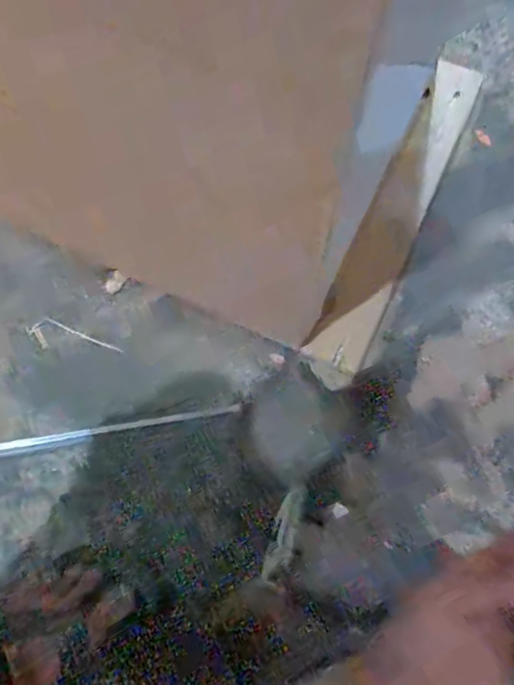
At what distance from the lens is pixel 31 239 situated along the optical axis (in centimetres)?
65.3

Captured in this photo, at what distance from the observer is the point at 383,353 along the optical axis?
0.61 metres

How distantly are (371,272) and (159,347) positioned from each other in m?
0.28

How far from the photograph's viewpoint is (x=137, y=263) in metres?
0.64

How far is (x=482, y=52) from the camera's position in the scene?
76.1cm

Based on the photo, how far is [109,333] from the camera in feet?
2.12

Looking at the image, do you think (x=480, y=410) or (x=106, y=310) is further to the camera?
(x=106, y=310)

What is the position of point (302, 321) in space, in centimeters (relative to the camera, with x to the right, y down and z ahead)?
(5.5, -2.5, 61.8)

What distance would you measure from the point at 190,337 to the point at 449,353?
0.32m

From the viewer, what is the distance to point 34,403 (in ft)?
2.07

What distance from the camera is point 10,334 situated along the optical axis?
63.3 centimetres

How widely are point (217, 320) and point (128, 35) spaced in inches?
12.60

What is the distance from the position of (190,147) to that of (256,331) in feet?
0.76

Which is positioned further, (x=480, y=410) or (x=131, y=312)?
(x=131, y=312)

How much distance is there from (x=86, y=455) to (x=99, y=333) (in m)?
0.15

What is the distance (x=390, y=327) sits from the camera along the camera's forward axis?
616mm

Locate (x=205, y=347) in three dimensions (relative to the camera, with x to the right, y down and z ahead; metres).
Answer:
(-0.064, 0.006, 0.634)

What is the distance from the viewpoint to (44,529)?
22.15 inches

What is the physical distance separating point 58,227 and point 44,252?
36 mm

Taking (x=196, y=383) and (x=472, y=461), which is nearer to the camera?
(x=472, y=461)

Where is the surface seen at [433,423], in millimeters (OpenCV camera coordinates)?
(202, 93, 583)
